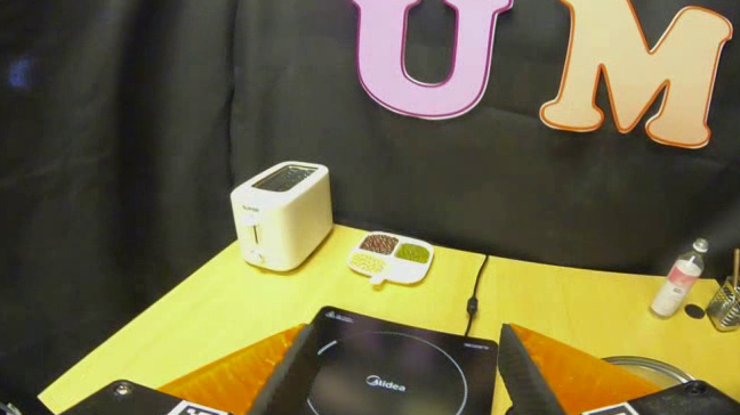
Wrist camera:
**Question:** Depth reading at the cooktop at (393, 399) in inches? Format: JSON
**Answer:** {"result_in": 14.5}

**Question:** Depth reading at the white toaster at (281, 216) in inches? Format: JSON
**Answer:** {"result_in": 23.3}

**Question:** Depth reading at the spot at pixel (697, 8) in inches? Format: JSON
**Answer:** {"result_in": 12.6}

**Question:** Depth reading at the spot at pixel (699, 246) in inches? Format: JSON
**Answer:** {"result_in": 16.2}

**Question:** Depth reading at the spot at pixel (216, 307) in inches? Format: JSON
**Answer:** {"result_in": 21.7}

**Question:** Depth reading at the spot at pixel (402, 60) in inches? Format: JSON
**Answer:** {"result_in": 23.7}

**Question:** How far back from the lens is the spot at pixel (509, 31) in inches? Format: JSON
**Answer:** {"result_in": 19.9}

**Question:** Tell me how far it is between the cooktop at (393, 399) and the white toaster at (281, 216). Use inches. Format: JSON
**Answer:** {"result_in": 14.4}

